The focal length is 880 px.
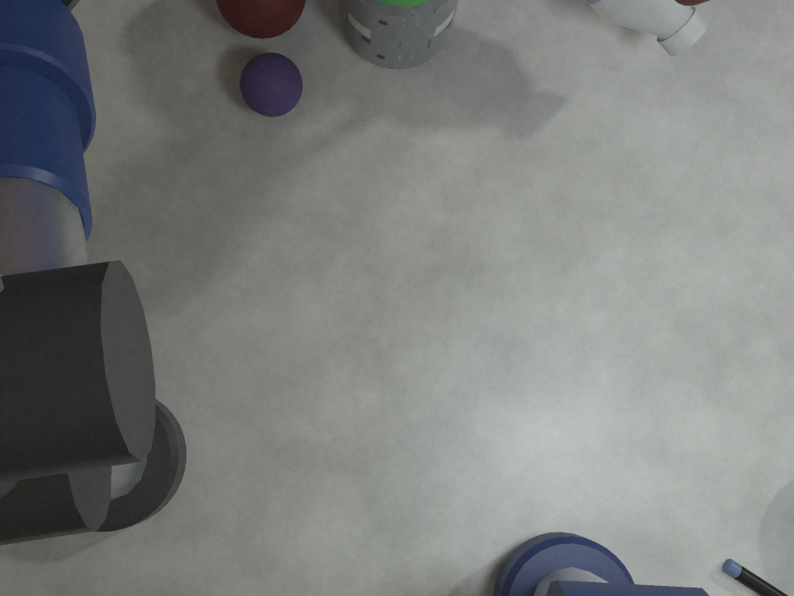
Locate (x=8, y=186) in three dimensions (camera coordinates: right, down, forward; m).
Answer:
(-0.139, -0.040, 0.315)

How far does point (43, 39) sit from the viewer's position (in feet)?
1.20

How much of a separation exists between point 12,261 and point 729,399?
480 mm

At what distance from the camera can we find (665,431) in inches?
23.61

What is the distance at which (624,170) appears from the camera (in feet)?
2.06

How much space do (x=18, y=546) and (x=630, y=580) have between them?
391 millimetres

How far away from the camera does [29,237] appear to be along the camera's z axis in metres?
0.30

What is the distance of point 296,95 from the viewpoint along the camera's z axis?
1.957ft

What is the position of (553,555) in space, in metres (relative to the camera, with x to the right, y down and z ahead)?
(0.097, 0.160, 0.549)

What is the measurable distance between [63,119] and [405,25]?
0.27 m

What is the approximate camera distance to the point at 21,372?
261 mm

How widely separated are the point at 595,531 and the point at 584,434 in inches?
2.52

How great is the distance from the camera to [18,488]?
1.184 ft

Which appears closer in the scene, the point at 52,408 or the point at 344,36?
the point at 52,408

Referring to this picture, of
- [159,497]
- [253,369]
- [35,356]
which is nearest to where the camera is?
[35,356]

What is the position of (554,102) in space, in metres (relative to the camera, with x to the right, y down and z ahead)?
(0.113, -0.141, 0.634)

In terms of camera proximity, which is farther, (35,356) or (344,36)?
(344,36)

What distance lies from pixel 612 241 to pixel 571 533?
0.661 feet

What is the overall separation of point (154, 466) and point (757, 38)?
0.52 metres

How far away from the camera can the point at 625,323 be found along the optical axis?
0.61 m

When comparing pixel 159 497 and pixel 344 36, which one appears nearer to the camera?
pixel 159 497

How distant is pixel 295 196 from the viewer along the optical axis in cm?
61.4

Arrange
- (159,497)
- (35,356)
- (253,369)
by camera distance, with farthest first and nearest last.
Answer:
(253,369)
(159,497)
(35,356)
